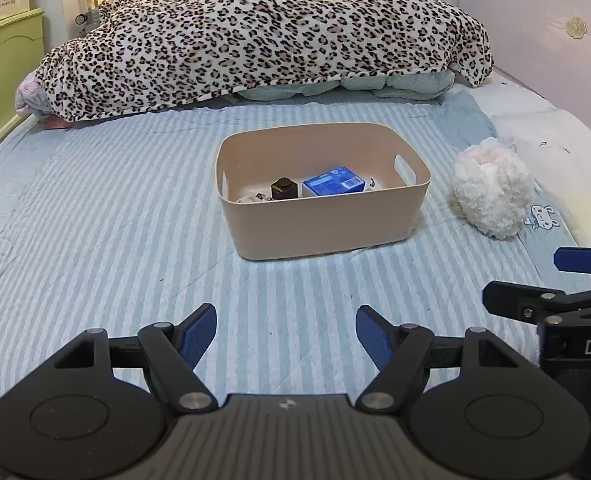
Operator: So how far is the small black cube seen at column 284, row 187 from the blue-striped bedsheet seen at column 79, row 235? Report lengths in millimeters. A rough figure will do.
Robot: About 379mm.
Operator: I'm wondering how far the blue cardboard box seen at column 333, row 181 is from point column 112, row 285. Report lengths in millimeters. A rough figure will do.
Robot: Straight line: 398mm.
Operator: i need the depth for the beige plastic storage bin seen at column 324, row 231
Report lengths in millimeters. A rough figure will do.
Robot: 412mm or so.
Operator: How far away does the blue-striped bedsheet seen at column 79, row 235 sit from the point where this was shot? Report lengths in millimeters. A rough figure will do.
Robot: About 459mm from the camera.
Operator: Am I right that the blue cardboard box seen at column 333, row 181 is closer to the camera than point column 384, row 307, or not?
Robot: No.
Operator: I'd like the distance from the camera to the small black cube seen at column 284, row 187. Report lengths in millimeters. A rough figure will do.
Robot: Looks like 509mm.
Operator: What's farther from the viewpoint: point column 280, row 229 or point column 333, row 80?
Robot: Point column 333, row 80, by depth.
